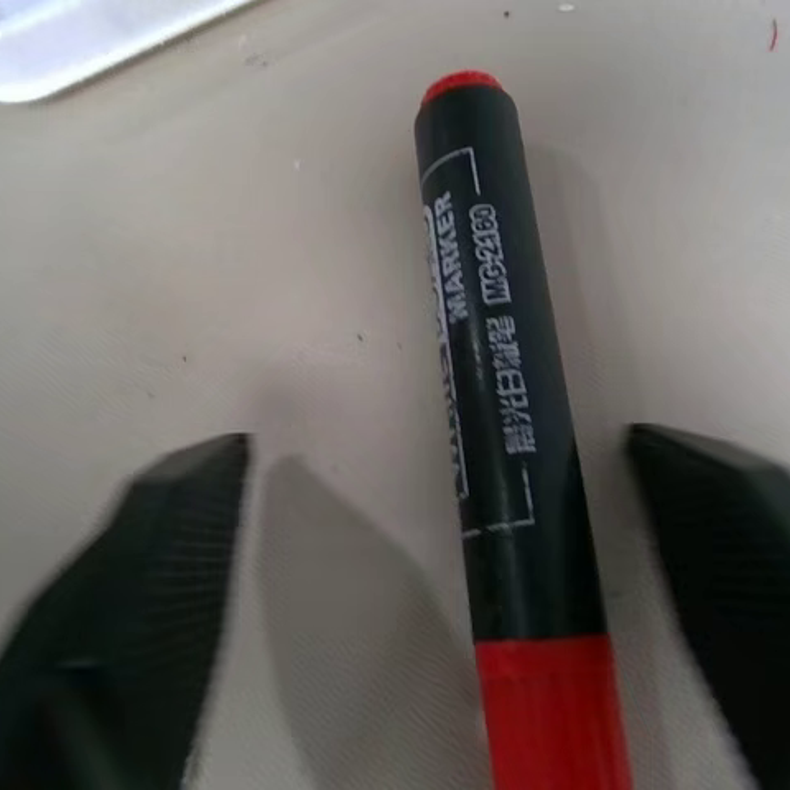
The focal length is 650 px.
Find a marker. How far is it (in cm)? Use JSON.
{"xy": [540, 637], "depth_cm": 8.2}
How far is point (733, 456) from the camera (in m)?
0.08
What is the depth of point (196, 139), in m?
0.13
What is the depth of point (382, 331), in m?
0.12
